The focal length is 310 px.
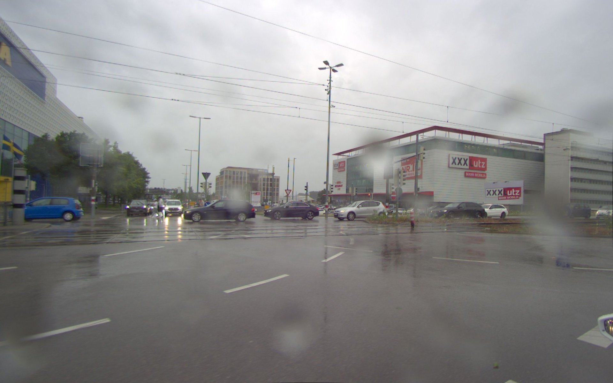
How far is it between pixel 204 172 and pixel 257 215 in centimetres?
1204

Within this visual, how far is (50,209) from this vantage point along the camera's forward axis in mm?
19096

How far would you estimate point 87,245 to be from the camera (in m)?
8.32

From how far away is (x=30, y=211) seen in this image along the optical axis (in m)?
18.7

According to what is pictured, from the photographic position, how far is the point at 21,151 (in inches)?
1724

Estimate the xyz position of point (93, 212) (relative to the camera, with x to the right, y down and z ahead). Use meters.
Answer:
(-14.03, 1.13, 20.43)

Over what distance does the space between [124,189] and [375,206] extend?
7479 centimetres

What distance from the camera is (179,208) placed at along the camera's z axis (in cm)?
3286

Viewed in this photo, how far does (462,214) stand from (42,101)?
95719 mm

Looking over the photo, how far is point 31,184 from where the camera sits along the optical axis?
27.1 metres

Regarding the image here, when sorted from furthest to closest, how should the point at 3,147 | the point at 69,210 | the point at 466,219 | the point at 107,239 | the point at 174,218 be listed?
1. the point at 3,147
2. the point at 174,218
3. the point at 466,219
4. the point at 69,210
5. the point at 107,239

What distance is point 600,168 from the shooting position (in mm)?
13392

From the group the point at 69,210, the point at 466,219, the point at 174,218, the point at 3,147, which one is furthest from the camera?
the point at 3,147

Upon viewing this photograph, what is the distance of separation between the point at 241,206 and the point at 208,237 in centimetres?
863

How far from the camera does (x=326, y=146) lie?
99.5 ft

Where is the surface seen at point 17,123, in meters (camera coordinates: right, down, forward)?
(-59.25, -13.64, 63.83)

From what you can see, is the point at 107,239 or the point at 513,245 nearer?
the point at 107,239

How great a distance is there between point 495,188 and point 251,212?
5873 centimetres

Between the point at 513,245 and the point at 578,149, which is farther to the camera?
the point at 513,245

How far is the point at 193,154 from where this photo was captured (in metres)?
26.8

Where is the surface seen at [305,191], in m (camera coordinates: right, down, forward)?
(-0.37, -0.21, 33.05)

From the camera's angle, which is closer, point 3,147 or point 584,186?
point 584,186

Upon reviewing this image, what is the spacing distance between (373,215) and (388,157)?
12.9 meters
